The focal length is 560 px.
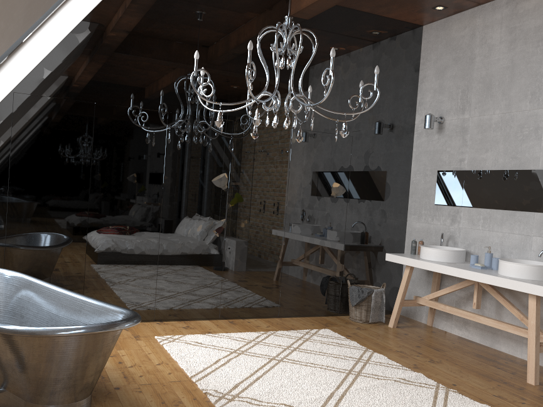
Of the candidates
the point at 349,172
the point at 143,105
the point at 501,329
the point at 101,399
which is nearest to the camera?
the point at 101,399

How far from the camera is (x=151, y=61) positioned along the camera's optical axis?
5.17 meters

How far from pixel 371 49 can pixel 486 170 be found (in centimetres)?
185

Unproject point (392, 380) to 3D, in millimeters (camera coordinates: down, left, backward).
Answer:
(1286, -875, -4022)

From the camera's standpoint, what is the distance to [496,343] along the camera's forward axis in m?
5.23

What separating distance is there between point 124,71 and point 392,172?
3.14 meters

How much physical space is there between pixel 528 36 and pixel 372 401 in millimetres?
3625

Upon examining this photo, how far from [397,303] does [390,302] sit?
0.70 meters

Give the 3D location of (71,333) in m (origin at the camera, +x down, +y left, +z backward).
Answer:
(0.63, 0.97, -2.67)

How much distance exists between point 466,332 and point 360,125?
2.43m

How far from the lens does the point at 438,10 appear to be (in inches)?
233

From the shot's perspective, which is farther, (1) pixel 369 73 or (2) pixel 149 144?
(1) pixel 369 73

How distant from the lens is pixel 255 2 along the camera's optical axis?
558 cm

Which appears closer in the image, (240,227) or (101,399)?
(101,399)

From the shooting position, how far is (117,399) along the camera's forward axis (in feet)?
11.0

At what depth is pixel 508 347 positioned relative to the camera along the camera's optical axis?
5.09 m

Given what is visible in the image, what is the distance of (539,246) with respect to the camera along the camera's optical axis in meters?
4.87

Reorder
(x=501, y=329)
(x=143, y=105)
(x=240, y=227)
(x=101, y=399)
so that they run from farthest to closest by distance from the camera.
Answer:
1. (x=240, y=227)
2. (x=143, y=105)
3. (x=501, y=329)
4. (x=101, y=399)

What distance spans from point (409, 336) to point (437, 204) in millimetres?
1492

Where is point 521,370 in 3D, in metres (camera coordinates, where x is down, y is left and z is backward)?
(1.38, -2.07, -4.59)

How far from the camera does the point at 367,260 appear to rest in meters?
6.30

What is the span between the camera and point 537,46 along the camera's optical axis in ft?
16.5

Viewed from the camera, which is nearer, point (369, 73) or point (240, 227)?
point (240, 227)
